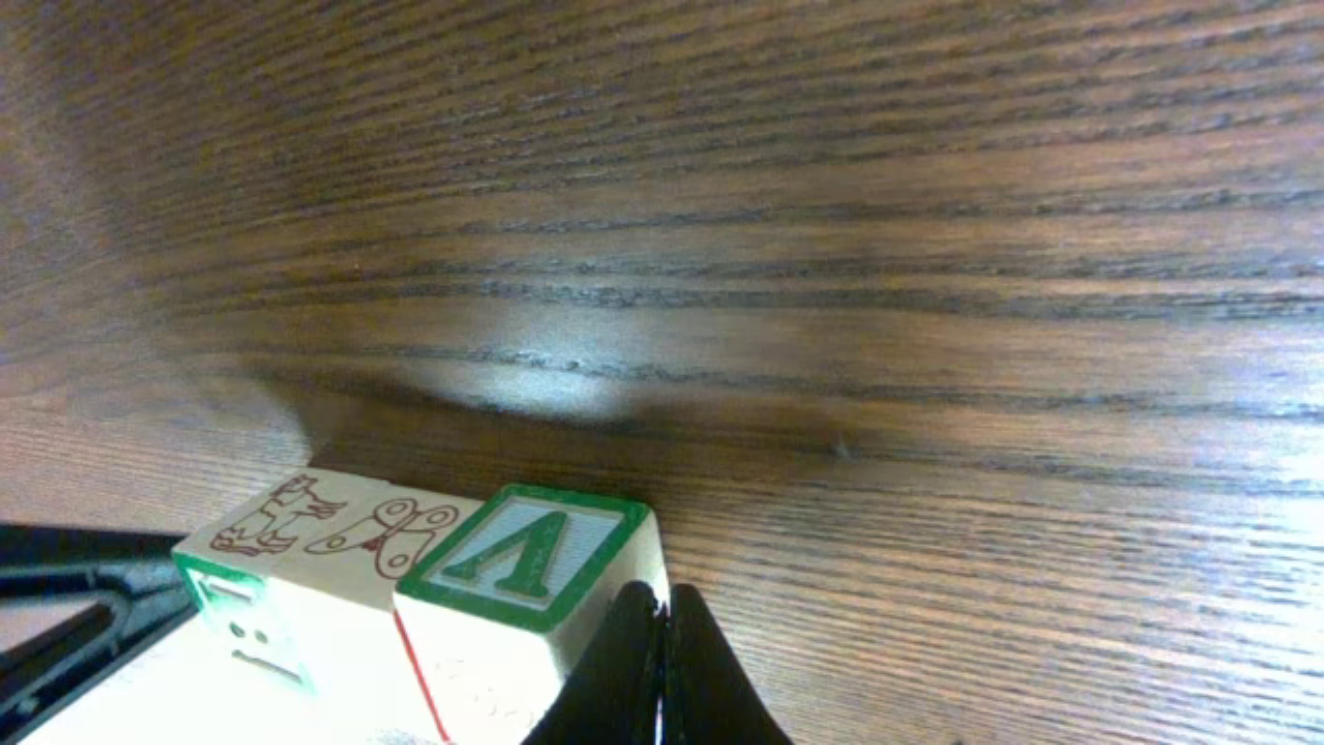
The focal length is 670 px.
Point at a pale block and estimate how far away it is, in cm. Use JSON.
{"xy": [503, 599], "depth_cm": 9.0}
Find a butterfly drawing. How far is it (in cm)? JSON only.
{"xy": [394, 534], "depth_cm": 11.7}
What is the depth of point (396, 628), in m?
0.097
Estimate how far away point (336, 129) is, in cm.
10.5
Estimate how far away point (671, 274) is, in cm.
8.9
